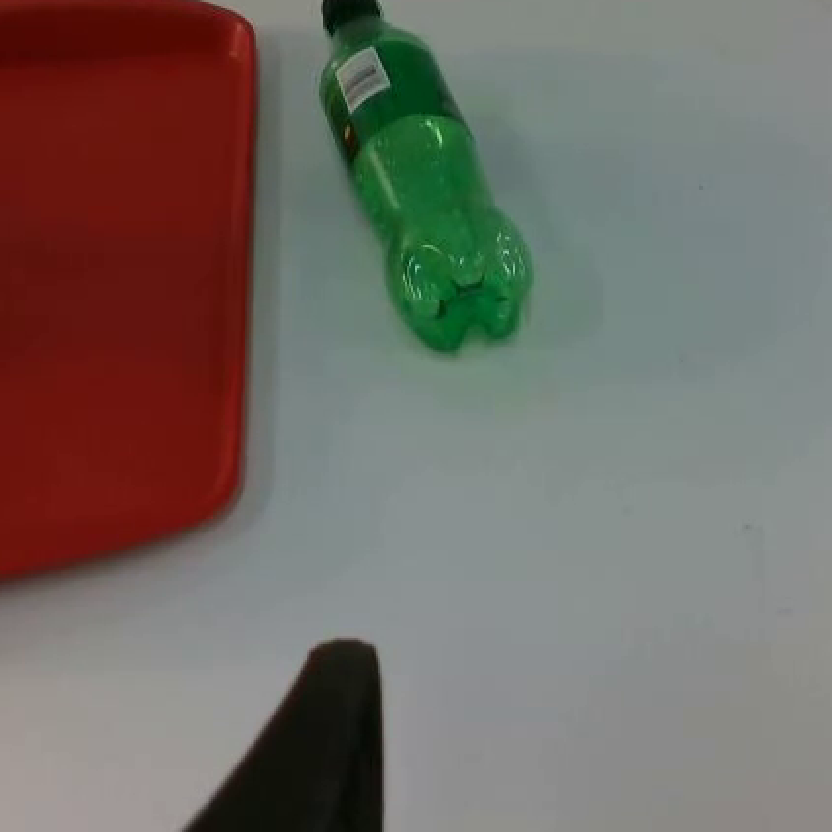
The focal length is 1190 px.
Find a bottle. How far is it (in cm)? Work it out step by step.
Location: (457, 255)
Opposite edges: (359, 191), (470, 137)
Size in the image = √((470 - 359)² + (191 - 137)²) = 123 px
Actual size ≈ 5.5 cm
Distance = focal length · actual size / size in the image = 1190 · 5.5 / 123 = 53.2 cm
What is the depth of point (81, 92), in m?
0.656
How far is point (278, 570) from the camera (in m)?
0.451
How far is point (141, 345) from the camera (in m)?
0.529
